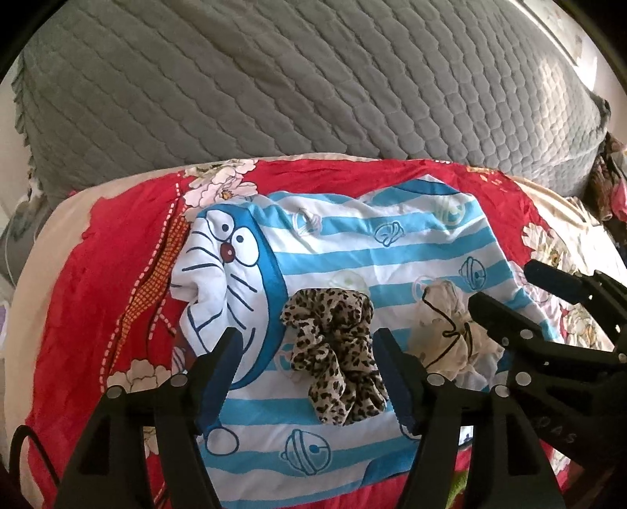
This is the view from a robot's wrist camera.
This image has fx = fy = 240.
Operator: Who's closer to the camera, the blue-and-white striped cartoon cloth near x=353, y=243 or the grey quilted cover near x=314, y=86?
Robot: The blue-and-white striped cartoon cloth
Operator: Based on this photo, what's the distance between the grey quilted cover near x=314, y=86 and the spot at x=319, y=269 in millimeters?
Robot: ~307 millimetres
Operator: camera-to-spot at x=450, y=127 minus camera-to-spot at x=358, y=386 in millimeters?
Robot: ~231 millimetres
